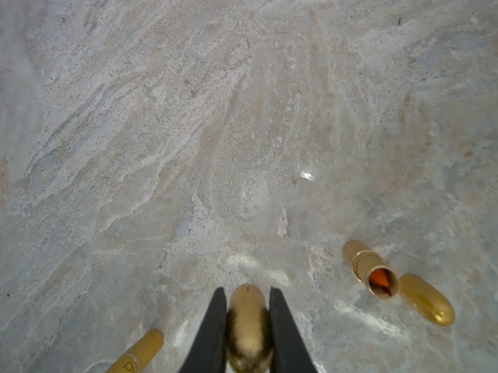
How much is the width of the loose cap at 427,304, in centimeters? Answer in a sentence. The width across the loose cap at 427,304 works out to 1.8 cm.
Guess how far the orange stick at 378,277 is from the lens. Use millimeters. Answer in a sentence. Relative to the camera, the orange stick at 378,277 sits at a depth of 124 mm.
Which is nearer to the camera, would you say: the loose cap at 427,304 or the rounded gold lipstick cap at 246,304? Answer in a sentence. In the depth comparison of the loose cap at 427,304 and the rounded gold lipstick cap at 246,304, the closer one is the rounded gold lipstick cap.
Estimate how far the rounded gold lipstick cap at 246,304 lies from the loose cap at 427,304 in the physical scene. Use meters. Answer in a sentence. From the loose cap at 427,304 to the rounded gold lipstick cap at 246,304 it is 0.126 m.
